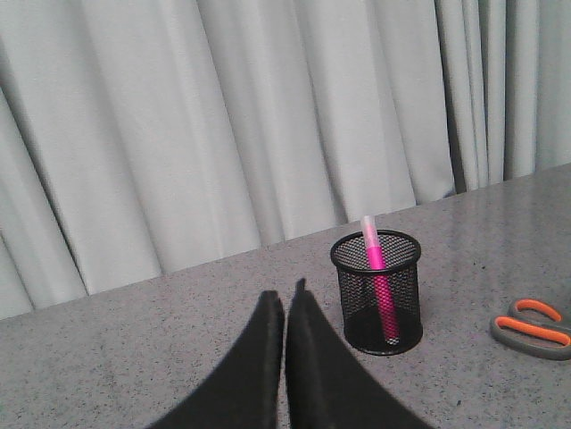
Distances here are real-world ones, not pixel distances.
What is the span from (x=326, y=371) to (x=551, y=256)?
581 mm

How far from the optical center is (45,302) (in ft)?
2.079

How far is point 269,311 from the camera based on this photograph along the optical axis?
0.097 m

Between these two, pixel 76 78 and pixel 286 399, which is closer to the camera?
pixel 286 399

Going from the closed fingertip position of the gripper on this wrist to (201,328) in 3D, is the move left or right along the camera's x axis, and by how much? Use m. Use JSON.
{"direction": "left", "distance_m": 0.100}

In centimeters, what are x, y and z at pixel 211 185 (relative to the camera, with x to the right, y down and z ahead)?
(-11.0, -1.6, 64.1)

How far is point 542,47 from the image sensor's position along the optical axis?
0.813m

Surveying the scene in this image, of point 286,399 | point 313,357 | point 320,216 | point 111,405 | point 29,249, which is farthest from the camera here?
point 320,216

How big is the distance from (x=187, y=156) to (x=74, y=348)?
28.6 cm

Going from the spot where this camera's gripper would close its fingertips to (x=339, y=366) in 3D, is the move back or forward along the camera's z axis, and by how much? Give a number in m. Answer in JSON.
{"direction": "back", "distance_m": 0.039}

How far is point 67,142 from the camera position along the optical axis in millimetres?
574

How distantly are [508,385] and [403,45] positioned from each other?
0.535m

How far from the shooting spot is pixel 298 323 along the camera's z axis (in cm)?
9.3

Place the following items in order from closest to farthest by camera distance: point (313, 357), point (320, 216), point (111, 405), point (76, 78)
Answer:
point (313, 357) < point (111, 405) < point (76, 78) < point (320, 216)

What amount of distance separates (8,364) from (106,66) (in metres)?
0.385

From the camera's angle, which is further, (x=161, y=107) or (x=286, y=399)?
(x=161, y=107)

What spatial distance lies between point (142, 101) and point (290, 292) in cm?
33.6

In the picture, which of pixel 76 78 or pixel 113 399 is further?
pixel 76 78

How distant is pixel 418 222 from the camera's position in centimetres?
70.2

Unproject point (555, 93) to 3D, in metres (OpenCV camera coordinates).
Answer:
(0.506, -0.194, 0.835)

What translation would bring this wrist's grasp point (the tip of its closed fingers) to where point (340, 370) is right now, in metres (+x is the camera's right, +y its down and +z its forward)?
(0.010, -0.003, -0.040)

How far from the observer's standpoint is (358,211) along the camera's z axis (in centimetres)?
74.9

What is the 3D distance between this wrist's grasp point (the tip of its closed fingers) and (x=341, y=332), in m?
0.381

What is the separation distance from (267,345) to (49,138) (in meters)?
0.574

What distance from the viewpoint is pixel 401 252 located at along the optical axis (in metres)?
0.452

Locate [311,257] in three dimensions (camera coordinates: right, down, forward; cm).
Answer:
(3.8, 9.0, 64.5)

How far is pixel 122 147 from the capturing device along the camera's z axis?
62.3 centimetres
